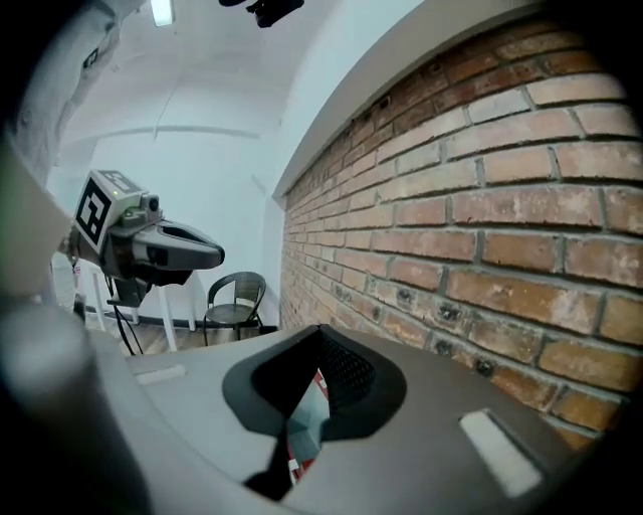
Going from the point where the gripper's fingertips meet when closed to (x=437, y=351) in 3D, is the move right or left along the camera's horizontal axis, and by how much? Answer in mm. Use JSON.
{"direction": "right", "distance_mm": 209}

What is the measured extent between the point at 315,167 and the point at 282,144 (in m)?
0.467

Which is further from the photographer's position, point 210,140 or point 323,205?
point 210,140

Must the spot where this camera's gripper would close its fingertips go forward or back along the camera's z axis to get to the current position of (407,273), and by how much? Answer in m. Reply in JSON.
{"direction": "forward", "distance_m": 0.176}

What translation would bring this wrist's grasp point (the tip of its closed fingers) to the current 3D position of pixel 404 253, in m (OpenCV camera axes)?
(0.177, -0.048, 0.186)

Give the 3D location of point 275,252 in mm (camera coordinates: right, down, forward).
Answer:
(-461, 14, 1452)

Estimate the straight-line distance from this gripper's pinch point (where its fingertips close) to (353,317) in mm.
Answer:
363

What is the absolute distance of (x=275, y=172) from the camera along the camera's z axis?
3.719ft

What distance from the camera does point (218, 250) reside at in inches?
6.47

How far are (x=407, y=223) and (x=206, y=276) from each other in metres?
1.660

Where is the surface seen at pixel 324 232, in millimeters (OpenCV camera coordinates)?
(6, -80, 638)

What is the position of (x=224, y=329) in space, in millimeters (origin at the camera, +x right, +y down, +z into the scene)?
(-1064, 845, 1371)

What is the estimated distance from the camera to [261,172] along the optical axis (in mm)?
1394

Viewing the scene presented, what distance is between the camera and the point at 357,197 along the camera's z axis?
44.6 cm

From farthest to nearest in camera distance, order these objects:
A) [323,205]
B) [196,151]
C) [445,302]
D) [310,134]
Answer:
[196,151]
[323,205]
[310,134]
[445,302]

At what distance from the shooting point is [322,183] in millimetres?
689

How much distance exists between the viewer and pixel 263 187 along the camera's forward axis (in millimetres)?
1414

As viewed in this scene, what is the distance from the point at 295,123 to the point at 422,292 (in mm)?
932

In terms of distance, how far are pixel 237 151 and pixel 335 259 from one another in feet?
5.181

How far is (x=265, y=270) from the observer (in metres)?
1.438

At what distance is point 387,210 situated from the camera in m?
0.338

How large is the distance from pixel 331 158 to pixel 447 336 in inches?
28.32

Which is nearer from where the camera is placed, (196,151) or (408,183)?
(408,183)

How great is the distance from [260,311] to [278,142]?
1676 mm

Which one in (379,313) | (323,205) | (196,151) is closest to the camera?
(379,313)

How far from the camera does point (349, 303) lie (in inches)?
17.73

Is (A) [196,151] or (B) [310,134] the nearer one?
(B) [310,134]
